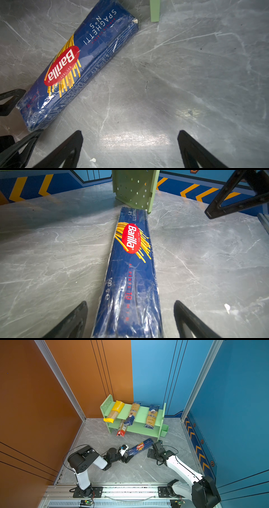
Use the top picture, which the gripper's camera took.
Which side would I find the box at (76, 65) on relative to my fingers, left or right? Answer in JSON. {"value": "left"}
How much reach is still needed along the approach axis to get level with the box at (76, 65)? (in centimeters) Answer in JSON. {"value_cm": 9.0}
